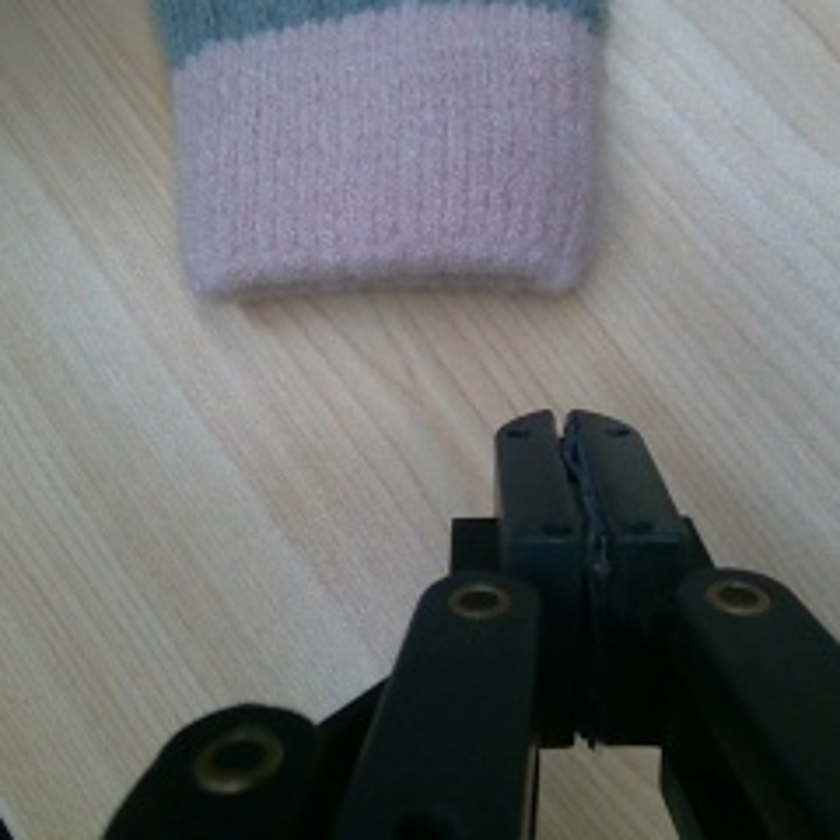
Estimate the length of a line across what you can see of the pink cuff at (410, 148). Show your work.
True size ≈ 8.5 cm
Edge pixels: (176, 148), (600, 148)
Apparent size = 600 - 176 = 424 px
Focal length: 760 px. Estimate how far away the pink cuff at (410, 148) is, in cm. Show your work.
Distance from the camera = focal length * true size / apparent size = 760 * 8.5 / 424 = 15.2 cm
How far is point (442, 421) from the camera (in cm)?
15.2
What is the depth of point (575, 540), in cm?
7.8
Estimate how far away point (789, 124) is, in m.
0.151
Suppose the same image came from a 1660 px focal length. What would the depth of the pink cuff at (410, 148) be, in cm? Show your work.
Distance from the camera = focal length * true size / apparent size = 1660 * 8.5 / 424 = 33.3 cm
